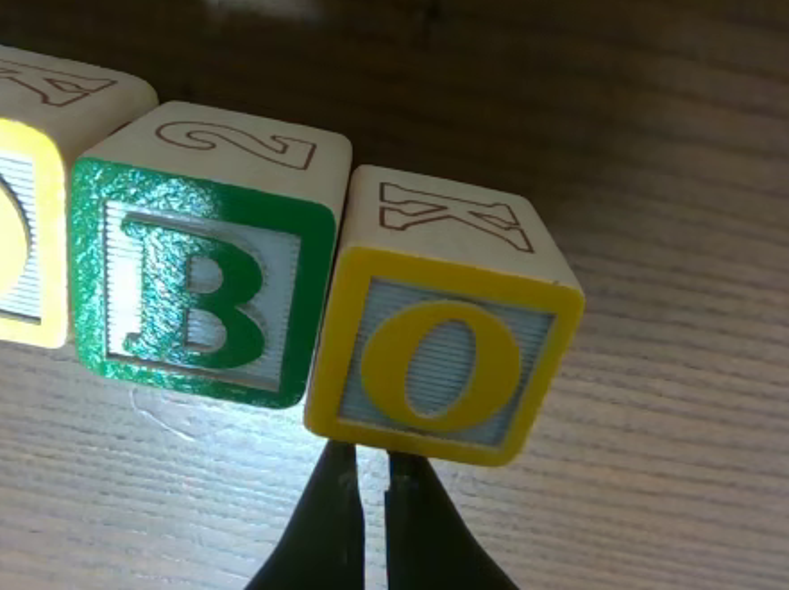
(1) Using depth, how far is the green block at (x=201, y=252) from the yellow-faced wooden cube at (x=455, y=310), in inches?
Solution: 1.2 inches
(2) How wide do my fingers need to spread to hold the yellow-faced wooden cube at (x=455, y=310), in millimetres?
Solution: 29 millimetres
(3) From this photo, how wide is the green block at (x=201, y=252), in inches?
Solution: 1.2 inches
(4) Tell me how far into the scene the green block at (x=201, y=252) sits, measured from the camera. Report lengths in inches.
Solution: 2.6 inches
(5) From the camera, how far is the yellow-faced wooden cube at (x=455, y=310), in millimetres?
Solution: 67 millimetres
